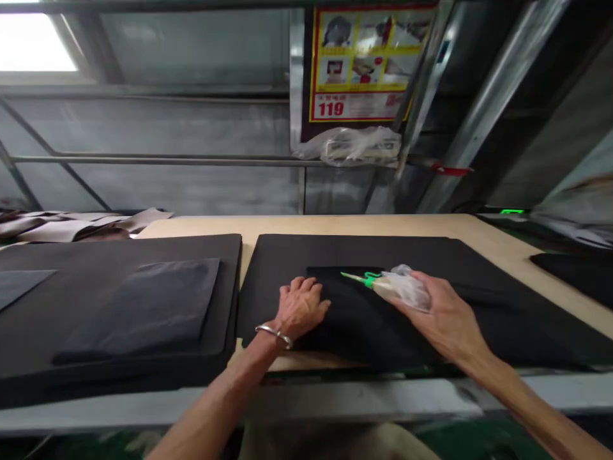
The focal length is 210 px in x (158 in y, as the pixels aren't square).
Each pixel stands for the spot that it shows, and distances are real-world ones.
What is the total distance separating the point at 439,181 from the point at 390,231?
595 mm

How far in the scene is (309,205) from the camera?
5.641 feet

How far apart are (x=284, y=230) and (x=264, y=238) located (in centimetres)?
8.6

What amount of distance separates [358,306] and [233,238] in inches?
15.37

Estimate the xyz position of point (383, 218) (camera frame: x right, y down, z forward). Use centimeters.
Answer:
(28.8, -5.7, 81.6)

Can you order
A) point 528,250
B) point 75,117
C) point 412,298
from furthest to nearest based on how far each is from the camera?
point 75,117
point 528,250
point 412,298

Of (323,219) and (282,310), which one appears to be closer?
(282,310)

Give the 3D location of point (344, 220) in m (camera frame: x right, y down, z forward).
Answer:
(0.138, -0.050, 0.796)

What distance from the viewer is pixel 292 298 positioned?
1.194 feet

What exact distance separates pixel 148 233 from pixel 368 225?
744 millimetres

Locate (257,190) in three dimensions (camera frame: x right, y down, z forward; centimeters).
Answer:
(-38.2, -40.6, 155.4)

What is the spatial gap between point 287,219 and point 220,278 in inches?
18.06

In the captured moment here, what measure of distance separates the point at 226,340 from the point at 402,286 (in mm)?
283

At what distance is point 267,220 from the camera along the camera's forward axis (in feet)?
2.602

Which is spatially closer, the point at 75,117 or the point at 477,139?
the point at 477,139

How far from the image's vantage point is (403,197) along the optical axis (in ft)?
5.805

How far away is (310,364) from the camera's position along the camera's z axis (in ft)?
0.990

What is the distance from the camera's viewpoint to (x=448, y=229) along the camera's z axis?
0.748m

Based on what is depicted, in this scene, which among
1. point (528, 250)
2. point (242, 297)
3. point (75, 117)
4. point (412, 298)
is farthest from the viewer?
point (75, 117)

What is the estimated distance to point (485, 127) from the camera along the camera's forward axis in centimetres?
89.6

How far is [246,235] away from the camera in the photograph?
65.8 centimetres

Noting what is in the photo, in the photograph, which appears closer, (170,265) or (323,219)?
(170,265)

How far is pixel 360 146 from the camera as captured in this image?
2.475ft
